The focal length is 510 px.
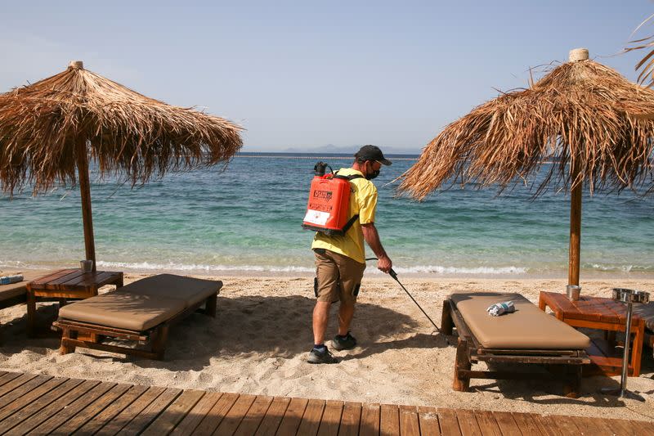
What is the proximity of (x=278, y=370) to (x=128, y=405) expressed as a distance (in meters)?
1.24

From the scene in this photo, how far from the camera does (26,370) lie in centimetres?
359

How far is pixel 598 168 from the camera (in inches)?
156

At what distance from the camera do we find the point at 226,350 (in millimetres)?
4172

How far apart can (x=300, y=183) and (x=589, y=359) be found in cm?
2529

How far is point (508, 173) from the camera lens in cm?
374

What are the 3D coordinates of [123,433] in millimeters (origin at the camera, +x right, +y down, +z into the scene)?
(-993, 1051, 2471)

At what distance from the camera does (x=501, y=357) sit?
3.22 metres

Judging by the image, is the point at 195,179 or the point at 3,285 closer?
the point at 3,285

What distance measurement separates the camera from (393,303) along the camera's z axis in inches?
223

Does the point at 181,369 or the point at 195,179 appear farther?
the point at 195,179

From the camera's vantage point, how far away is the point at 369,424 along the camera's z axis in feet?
8.51

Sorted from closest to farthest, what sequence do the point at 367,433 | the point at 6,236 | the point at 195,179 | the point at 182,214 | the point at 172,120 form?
the point at 367,433 < the point at 172,120 < the point at 6,236 < the point at 182,214 < the point at 195,179

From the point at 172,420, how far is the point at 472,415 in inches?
62.3

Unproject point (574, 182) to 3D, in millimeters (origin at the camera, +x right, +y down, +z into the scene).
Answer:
(1887, -268, 3855)

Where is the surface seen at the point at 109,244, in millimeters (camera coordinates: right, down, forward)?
(-4497, 559, 10469)

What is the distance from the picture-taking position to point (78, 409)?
2.69m

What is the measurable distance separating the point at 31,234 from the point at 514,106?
1075cm

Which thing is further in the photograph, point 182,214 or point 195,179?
point 195,179

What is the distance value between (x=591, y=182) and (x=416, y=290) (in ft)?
9.77

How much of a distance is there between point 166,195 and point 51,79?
50.7 ft

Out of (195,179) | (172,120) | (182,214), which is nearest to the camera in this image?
(172,120)

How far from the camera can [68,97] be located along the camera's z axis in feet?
13.1
